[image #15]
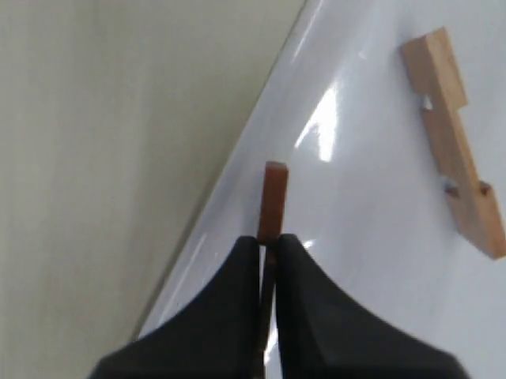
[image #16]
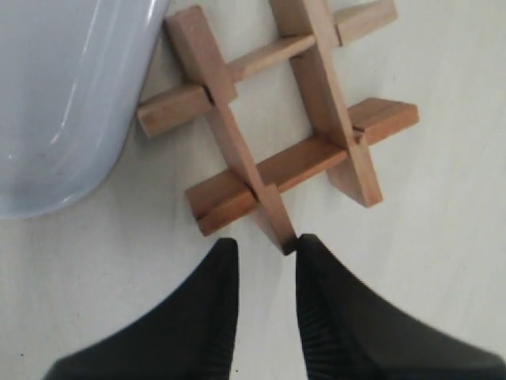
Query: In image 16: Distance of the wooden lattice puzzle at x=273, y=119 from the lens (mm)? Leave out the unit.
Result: 134
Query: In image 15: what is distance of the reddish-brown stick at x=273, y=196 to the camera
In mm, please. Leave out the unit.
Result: 119
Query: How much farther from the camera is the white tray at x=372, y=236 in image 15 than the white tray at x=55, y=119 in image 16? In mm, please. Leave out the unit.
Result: 41
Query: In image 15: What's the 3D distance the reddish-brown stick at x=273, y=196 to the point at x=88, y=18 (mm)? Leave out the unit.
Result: 88
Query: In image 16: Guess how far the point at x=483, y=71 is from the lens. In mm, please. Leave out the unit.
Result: 155
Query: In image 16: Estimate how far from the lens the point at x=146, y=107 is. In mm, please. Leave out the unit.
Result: 108
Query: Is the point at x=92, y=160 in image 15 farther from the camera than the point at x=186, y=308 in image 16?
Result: Yep.
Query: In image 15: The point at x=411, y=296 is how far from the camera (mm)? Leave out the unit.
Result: 160
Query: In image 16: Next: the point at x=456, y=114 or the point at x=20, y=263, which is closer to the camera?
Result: point at x=20, y=263
